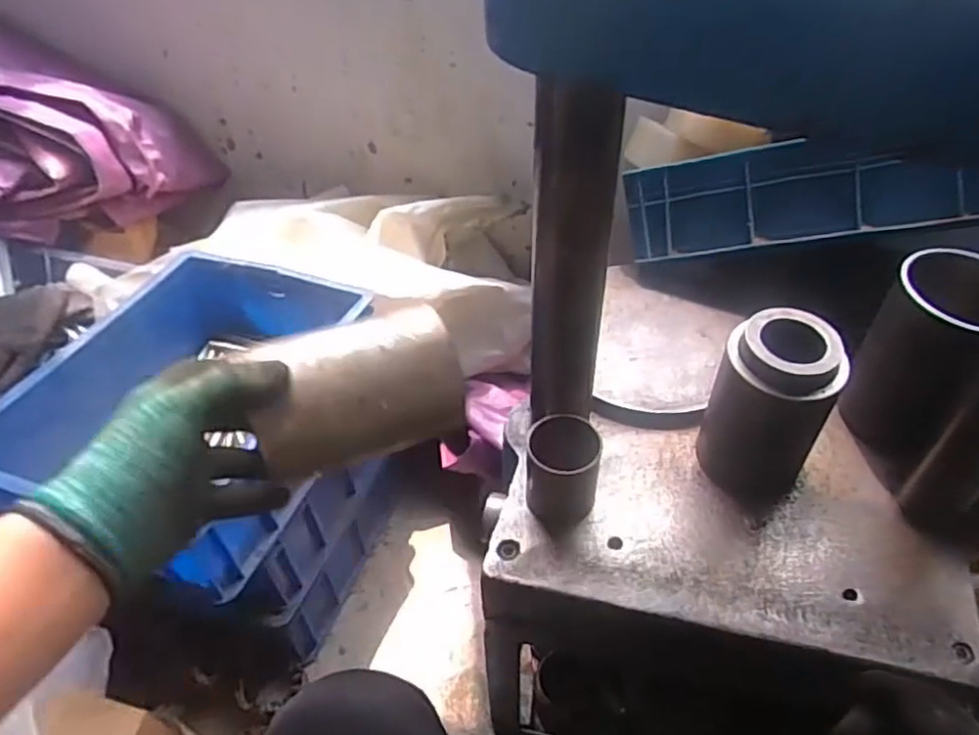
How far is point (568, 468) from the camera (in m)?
0.614
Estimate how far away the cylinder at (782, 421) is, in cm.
66.1
